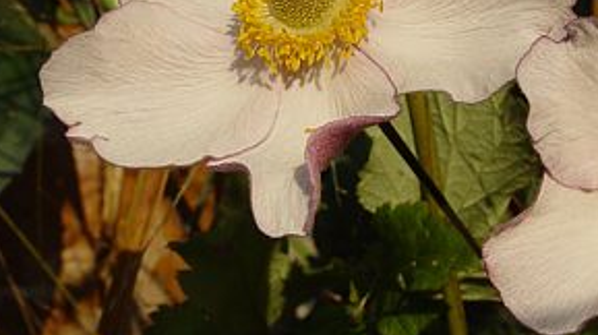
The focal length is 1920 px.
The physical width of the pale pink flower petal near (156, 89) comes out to 0.02 m.
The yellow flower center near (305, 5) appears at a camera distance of 0.25 m.
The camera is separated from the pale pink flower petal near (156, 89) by 0.26 m.
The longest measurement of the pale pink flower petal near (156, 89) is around 0.03 m.
